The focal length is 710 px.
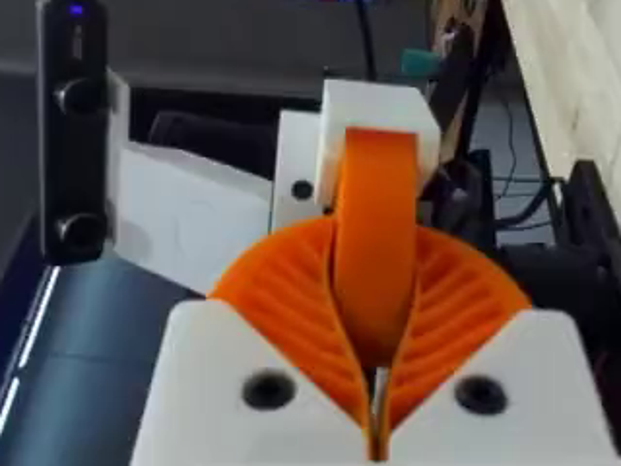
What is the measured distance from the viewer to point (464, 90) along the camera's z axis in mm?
1415

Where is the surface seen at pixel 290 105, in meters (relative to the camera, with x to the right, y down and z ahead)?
(-0.096, -0.617, 3.413)

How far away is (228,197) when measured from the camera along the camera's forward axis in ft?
0.978

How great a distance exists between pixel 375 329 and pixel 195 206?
18.3 cm

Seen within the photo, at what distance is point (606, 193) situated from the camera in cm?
43.1

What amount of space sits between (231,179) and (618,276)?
0.731 feet

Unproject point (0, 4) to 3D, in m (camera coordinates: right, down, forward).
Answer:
(-1.316, -0.977, 3.059)

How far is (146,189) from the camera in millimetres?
321

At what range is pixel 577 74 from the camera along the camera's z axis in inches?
19.53

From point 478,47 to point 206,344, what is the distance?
134.8cm

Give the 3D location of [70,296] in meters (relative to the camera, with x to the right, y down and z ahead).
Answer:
(-1.212, 0.316, 3.714)

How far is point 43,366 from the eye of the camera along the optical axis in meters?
3.547

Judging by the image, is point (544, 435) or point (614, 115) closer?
point (544, 435)

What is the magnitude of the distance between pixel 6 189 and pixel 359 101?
309.9cm

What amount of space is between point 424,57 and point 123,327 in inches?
97.80

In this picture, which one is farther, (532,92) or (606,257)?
(532,92)

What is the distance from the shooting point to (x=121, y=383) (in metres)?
3.534

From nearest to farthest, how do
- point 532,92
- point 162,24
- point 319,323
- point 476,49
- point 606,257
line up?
point 319,323, point 606,257, point 532,92, point 476,49, point 162,24

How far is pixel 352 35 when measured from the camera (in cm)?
314.4

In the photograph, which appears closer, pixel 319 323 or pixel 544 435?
pixel 544 435

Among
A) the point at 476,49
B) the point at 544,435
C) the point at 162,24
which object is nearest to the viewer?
the point at 544,435

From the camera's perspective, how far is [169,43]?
10.589ft

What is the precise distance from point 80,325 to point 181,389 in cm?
375.4
